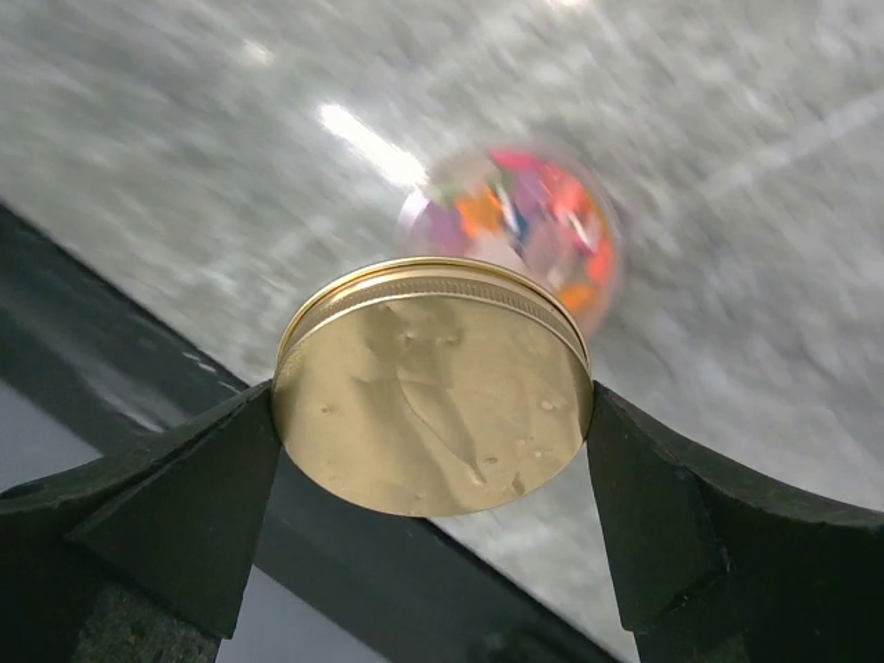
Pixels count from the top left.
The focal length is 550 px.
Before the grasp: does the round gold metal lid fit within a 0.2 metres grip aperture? yes
